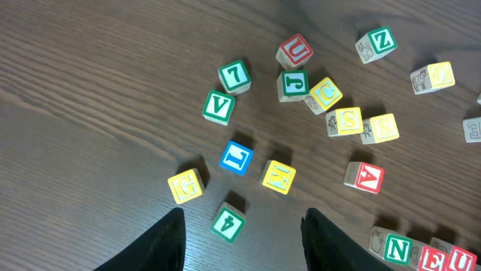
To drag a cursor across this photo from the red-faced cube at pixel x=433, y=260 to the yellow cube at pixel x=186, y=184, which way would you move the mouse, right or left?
Left
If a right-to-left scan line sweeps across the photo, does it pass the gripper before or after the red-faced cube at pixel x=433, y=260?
After
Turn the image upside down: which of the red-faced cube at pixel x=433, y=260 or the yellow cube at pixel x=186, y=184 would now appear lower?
The yellow cube
